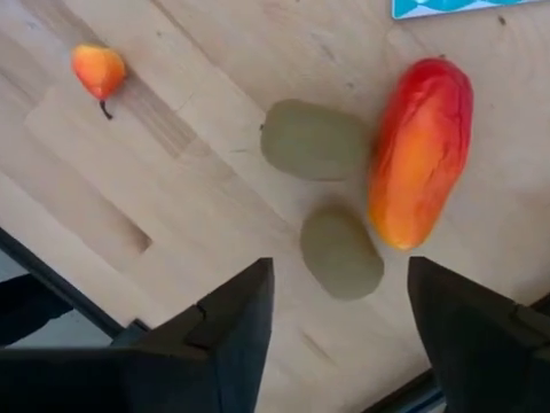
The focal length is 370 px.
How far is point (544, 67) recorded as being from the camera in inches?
9.51

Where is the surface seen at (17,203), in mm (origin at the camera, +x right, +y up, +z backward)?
(-212, 2, -320)

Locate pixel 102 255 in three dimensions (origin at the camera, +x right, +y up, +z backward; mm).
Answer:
(-149, -43, -332)

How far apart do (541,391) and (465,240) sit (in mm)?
273

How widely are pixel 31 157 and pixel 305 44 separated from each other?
0.23 meters

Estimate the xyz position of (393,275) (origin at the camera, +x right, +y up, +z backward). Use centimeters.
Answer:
(10.4, -6.1, -31.5)

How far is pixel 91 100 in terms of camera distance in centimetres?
28.2

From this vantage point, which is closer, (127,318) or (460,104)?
(460,104)

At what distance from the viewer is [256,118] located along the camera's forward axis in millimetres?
275

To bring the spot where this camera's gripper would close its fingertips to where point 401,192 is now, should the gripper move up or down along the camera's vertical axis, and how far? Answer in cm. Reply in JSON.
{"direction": "up", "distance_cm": 2.9}

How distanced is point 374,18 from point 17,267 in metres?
0.38

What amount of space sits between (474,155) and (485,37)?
8.3 centimetres

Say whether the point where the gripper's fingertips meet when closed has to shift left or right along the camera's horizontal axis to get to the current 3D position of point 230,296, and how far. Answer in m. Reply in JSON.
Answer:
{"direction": "left", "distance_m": 0.028}

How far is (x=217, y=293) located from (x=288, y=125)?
0.17 meters

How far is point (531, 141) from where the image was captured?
0.26m

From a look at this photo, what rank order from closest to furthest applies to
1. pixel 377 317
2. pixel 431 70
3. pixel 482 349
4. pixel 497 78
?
pixel 482 349
pixel 431 70
pixel 497 78
pixel 377 317

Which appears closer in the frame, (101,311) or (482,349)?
(482,349)

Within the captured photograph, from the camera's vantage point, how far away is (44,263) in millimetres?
341

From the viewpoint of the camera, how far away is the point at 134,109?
0.28 m

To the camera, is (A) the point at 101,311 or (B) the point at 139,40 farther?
(A) the point at 101,311

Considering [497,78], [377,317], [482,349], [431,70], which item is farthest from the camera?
[377,317]

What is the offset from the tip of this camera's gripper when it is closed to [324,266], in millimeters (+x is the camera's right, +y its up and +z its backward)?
(18, -26, -163)

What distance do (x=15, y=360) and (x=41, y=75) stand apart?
0.30 m

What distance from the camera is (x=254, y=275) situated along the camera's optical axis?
91 mm

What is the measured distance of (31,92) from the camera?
11.17 inches

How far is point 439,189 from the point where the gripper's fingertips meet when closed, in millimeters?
170

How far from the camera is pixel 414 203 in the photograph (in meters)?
0.25
